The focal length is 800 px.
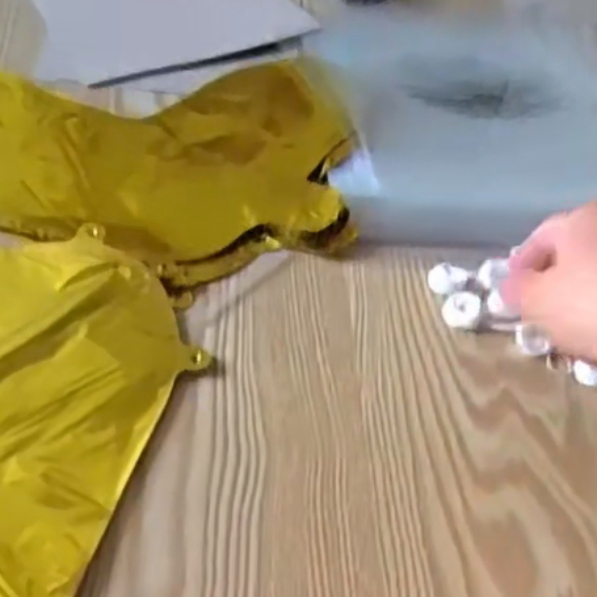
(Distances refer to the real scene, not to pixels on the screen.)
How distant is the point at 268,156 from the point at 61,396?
22.6 cm

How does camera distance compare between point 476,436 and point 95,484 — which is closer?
point 95,484

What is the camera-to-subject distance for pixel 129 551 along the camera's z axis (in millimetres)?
344

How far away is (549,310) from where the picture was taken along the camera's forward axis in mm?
359

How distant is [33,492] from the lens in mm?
354

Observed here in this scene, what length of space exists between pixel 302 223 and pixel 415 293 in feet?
0.267

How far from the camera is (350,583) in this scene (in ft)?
1.148

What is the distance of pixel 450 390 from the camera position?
439 mm

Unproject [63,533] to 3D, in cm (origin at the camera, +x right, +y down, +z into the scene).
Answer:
(-10.5, 10.5, 34.1)

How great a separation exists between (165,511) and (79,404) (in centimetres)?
7.4

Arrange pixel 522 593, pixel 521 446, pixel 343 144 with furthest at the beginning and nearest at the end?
pixel 343 144 → pixel 521 446 → pixel 522 593

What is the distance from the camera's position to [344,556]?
0.358 metres

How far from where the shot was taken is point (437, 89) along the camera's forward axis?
618 millimetres

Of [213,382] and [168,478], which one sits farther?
[213,382]

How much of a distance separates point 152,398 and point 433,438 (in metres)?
0.146

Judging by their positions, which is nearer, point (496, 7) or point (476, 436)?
point (476, 436)

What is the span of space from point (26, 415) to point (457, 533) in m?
0.217

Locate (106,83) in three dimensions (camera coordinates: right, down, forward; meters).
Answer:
(-0.142, -0.156, 0.602)

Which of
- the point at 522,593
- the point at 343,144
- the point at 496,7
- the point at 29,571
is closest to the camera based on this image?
the point at 29,571

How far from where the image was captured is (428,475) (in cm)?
39.6

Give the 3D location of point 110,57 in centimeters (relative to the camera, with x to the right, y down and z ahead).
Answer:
(-14.4, -18.2, 62.7)

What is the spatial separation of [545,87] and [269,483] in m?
0.395

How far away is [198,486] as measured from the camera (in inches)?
14.72
